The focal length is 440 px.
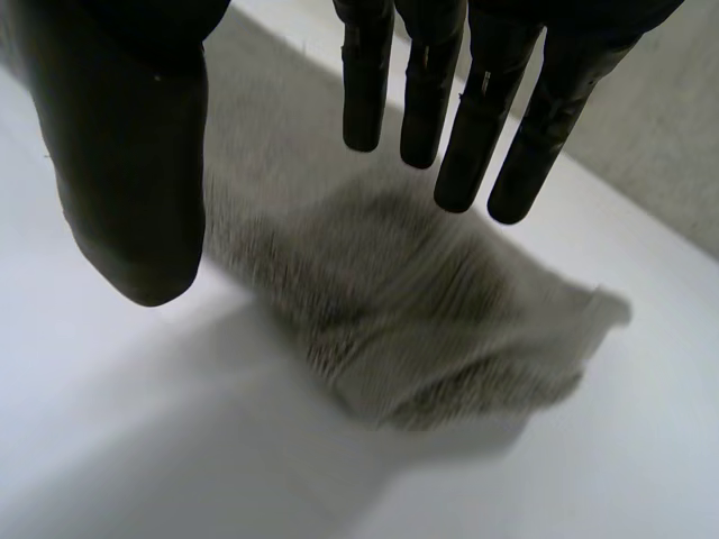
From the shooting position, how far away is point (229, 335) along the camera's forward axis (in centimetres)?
16.3

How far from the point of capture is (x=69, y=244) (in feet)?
0.533

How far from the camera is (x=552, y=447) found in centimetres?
18.9

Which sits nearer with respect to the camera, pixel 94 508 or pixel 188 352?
pixel 94 508

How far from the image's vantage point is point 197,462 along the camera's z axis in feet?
0.423

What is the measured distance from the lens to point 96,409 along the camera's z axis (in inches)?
5.04

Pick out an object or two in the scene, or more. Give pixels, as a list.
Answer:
- towel (427, 326)

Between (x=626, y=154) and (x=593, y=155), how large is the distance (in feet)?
0.113

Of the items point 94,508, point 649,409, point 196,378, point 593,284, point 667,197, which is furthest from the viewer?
point 667,197

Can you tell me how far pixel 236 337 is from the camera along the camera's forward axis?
0.538 feet

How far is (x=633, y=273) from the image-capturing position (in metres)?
0.369

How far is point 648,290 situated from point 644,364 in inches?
4.53

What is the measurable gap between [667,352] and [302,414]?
269 millimetres

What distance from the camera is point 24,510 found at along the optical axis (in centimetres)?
10.6

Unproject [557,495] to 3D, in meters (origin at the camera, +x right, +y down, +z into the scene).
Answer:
(0.079, 0.090, 0.172)

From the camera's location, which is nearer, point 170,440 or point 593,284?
point 170,440

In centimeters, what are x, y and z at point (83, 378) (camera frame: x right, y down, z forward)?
(-8.2, 3.4, 13.2)

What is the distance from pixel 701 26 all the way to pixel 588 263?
1.014 ft
